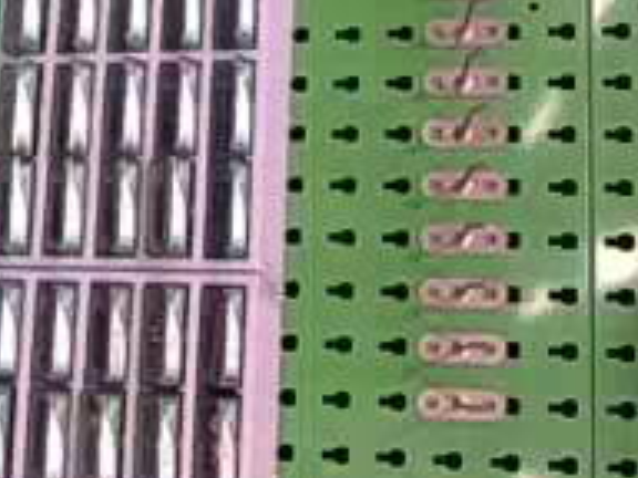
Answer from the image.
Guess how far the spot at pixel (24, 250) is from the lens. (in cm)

53.0 centimeters

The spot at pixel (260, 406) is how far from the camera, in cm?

54.5 centimeters

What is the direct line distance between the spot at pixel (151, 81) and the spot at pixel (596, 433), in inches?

18.6 inches

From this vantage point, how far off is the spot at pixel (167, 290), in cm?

51.3 centimeters

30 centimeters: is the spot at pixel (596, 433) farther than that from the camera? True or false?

true

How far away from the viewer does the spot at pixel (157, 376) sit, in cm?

50.0 centimeters

